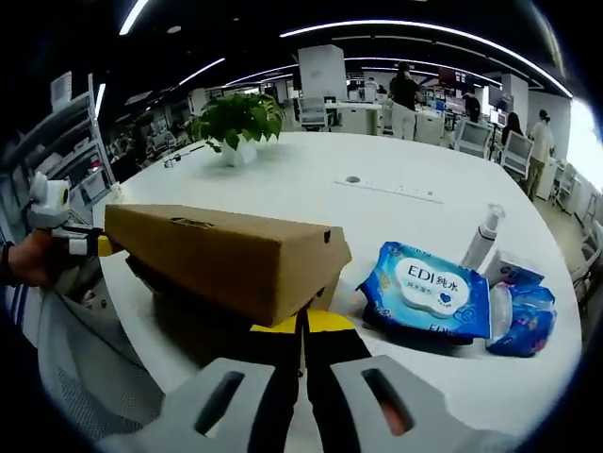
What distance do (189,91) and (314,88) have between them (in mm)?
3770

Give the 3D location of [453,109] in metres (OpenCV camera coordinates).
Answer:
(2.129, -1.606, 1.836)

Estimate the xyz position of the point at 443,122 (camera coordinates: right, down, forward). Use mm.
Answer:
(1928, -1381, 1954)

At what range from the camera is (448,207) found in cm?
37.7

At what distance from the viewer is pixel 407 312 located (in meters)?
0.178

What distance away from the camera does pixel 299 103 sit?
9.698 ft

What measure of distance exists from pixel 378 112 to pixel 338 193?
299.6 centimetres

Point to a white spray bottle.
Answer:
(482, 235)

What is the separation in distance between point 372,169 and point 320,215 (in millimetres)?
285

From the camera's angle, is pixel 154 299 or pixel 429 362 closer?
pixel 429 362

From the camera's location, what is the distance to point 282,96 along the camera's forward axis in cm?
501.0

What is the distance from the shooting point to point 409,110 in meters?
1.971

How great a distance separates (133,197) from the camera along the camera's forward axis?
0.714 m

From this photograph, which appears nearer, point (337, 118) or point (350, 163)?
point (350, 163)

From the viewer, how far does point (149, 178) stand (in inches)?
35.92

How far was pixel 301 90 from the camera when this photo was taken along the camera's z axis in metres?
4.574

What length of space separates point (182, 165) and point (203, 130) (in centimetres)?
48.3

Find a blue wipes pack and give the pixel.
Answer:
[429, 288]

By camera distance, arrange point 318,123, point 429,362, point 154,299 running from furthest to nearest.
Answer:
point 318,123 → point 154,299 → point 429,362
